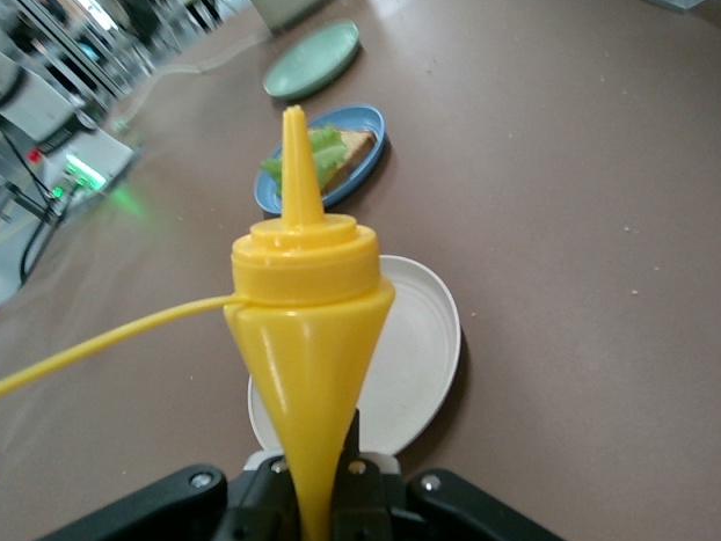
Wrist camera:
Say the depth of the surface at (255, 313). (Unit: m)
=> ~0.091 meters
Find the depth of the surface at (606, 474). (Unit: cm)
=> ~25.4 centimeters
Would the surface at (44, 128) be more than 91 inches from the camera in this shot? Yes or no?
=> no
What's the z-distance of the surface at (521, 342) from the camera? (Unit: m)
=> ~0.327 meters
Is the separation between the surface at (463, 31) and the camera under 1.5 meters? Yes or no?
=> yes
